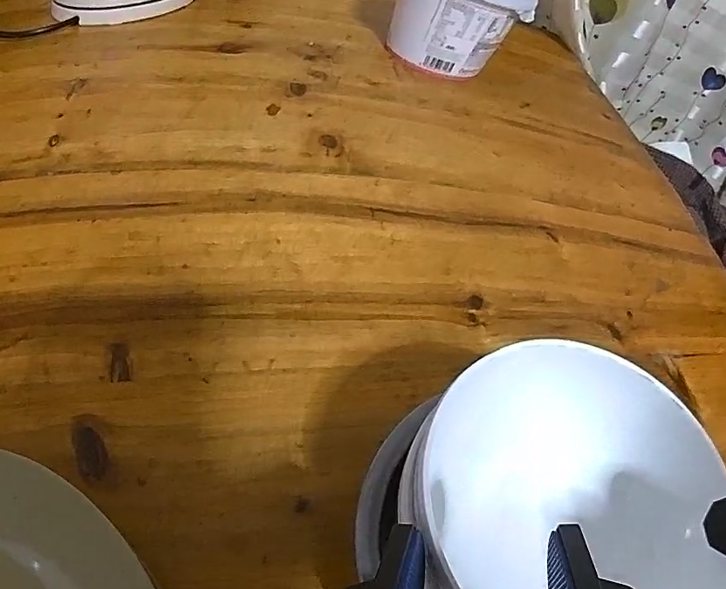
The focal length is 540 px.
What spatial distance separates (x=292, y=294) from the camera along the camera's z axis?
0.248 metres

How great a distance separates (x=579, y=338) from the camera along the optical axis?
276mm

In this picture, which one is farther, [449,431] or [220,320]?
[220,320]

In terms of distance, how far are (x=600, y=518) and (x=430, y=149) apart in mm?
264

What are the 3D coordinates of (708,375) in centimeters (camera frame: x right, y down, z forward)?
(22.0, 4.5, 28.9)

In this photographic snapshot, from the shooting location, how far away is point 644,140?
0.887 metres

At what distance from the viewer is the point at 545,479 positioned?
0.159 meters

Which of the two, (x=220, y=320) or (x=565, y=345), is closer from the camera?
(x=565, y=345)

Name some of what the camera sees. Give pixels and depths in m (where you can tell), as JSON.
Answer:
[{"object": "round wooden table", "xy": [226, 215], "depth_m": 0.269}, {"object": "white lidded tub", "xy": [458, 16], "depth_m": 0.377}, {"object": "steel bowl", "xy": [388, 502]}, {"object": "white bowl", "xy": [573, 484], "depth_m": 0.161}]

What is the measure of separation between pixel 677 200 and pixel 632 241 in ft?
0.412

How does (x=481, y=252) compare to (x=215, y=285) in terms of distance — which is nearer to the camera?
(x=215, y=285)

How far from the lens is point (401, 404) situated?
0.736 feet

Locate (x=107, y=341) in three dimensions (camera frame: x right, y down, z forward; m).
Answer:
(-0.110, 0.015, 0.211)

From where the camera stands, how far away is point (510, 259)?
30.2 cm

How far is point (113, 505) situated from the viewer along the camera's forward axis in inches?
6.73

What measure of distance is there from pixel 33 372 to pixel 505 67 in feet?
1.553

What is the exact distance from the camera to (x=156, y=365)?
21.0cm

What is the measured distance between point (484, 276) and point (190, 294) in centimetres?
15.3
